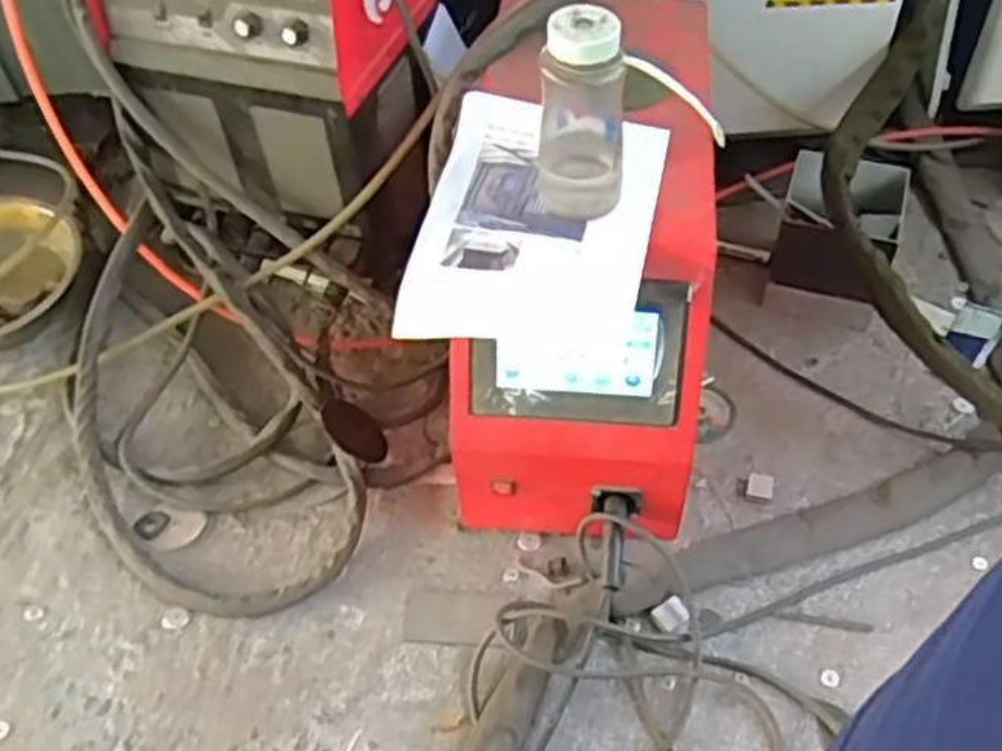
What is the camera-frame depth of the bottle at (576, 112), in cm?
80.2
